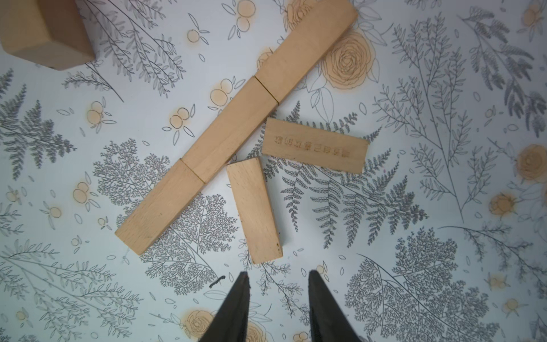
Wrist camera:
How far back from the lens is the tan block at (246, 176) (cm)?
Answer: 14.0
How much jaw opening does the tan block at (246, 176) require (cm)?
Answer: 2.5
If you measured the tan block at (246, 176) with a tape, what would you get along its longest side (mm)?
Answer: 75
